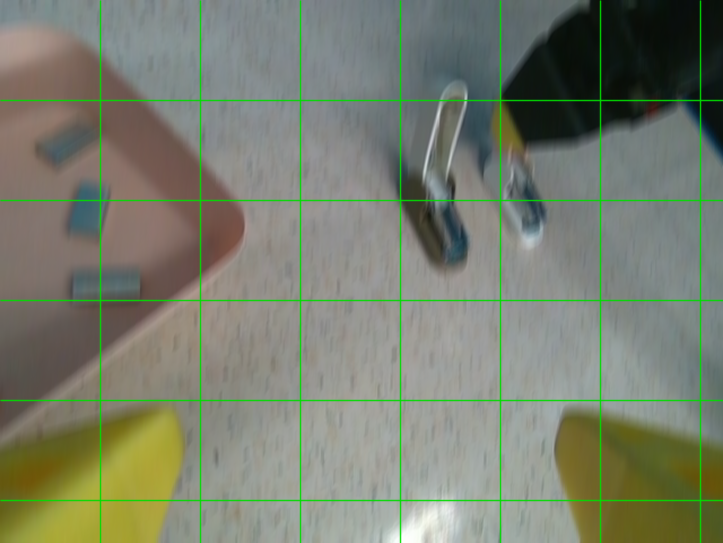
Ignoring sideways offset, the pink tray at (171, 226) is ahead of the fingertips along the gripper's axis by thirteen centimetres.
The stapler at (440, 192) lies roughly twenty centimetres from the fingertips.
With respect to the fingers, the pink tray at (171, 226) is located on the left.
